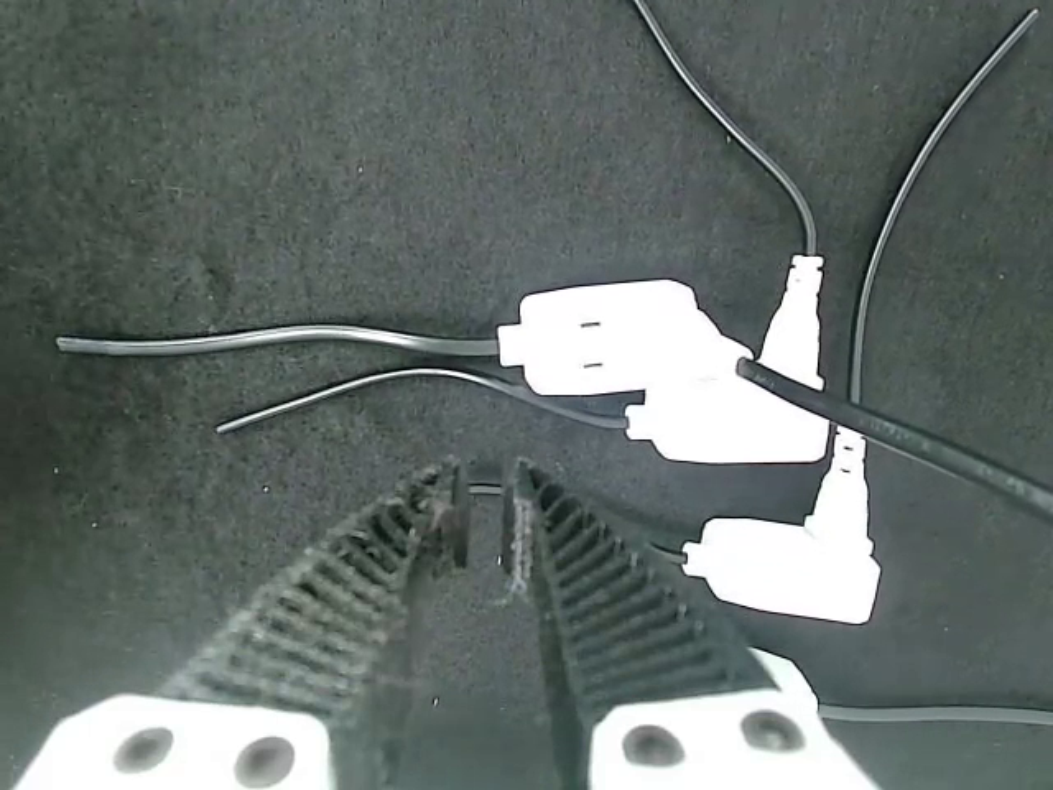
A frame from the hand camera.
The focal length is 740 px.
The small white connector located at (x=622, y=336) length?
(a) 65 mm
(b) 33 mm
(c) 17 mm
(a)
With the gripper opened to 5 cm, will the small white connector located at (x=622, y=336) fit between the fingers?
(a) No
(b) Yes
(b)
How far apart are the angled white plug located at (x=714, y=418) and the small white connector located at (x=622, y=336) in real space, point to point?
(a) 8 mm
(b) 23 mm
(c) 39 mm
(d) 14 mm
(c)
